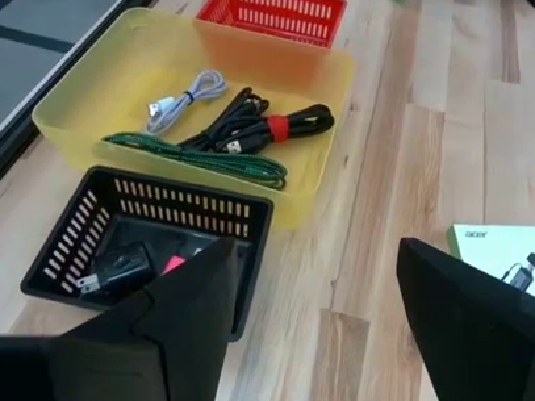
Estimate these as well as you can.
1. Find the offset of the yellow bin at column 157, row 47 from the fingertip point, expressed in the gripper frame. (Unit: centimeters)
Left 15.3 cm, up 3.6 cm, forward 41.0 cm.
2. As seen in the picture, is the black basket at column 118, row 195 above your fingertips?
Yes.
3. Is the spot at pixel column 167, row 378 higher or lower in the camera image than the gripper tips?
Lower.
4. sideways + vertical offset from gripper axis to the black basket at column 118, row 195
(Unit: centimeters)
Left 14.8 cm, down 7.6 cm.
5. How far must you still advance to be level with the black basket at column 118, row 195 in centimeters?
23.6 cm.
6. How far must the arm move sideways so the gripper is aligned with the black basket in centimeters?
Left 14.8 cm.
